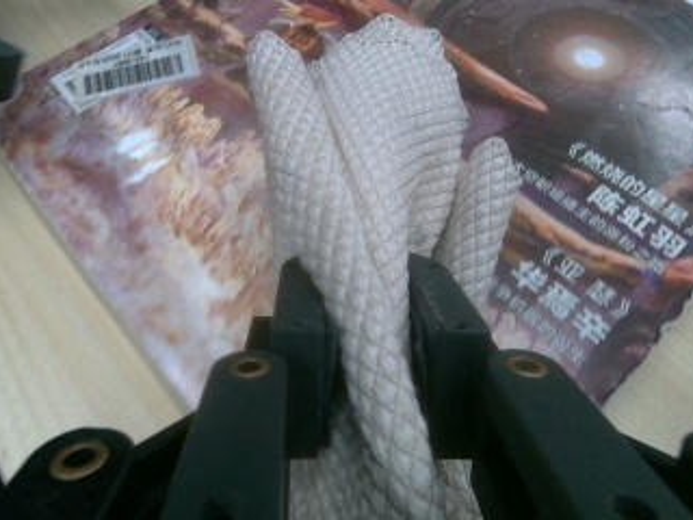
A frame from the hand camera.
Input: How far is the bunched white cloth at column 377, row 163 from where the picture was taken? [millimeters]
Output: 87 mm
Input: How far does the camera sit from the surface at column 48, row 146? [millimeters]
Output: 135 mm
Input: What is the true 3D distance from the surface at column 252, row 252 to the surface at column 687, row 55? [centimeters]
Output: 15.3 cm
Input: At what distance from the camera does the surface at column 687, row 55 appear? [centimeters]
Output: 15.8 cm
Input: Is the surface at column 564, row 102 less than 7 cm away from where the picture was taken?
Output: no
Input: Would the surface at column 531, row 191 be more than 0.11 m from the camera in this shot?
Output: yes
